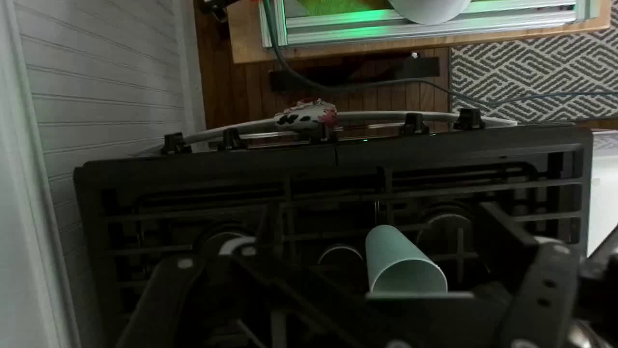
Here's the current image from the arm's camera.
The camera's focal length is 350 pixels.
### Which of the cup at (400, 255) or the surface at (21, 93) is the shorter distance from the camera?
The cup at (400, 255).

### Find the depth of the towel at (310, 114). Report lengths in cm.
Roughly 54.3cm.

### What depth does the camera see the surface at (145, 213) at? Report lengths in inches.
Roughly 21.4in.

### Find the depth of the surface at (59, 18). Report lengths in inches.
Roughly 24.3in.

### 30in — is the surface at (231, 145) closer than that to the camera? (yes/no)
Yes.

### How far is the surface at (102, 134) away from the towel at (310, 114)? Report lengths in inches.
Roughly 18.0in.

